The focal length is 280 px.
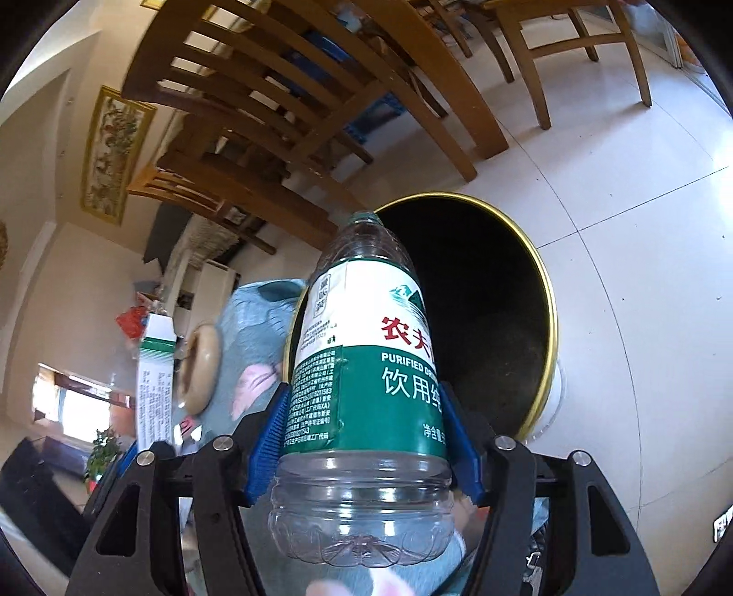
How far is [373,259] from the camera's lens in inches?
5.39

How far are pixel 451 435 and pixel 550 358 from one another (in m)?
0.075

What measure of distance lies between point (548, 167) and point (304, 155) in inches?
25.92

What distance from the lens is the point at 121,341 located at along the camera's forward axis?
8.448ft

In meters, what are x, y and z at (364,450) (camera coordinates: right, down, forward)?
(0.001, 0.040, 0.076)

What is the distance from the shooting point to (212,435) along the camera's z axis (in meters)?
0.290

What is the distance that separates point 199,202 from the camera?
114.5 centimetres

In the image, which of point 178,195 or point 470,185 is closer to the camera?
point 470,185

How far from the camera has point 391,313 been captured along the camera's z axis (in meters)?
0.112

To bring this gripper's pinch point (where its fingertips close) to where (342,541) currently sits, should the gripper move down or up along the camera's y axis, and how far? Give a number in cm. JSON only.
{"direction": "down", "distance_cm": 2.9}

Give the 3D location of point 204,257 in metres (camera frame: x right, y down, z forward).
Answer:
(-1.156, -0.419, 1.799)

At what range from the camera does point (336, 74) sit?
1.477 ft

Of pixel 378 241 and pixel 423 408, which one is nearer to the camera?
pixel 423 408

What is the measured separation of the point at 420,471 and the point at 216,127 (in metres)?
0.853

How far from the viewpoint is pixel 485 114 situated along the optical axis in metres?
0.562

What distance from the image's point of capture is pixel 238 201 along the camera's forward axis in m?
0.841

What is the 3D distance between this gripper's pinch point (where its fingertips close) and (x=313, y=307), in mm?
47

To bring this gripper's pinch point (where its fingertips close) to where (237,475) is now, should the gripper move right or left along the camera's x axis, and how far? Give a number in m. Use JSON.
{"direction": "left", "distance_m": 0.038}

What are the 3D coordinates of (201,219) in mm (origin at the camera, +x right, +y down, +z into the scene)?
(-1121, -663, 1646)

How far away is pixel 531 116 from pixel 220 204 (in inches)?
53.51

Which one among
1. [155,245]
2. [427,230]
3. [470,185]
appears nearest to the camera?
[427,230]

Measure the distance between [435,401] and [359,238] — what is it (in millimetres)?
100

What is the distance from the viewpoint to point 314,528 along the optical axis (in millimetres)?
65

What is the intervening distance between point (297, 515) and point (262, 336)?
0.858ft

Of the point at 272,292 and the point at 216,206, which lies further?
the point at 216,206

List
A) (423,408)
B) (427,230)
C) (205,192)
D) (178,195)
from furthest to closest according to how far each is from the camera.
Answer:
(205,192)
(178,195)
(427,230)
(423,408)

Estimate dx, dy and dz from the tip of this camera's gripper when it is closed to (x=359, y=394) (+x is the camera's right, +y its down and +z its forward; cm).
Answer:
(-0.2, -1.1, -4.1)
